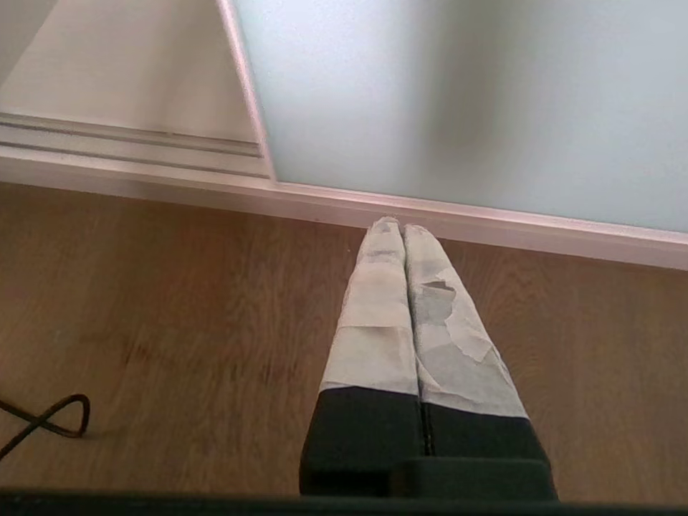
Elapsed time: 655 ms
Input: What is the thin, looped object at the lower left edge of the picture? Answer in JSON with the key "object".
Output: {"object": "cable"}
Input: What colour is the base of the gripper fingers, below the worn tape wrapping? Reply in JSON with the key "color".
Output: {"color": "black"}
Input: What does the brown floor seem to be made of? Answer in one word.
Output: Wood
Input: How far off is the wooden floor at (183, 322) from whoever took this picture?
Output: 71.7 cm
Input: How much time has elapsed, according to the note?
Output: The elapsed time is 655 ms.
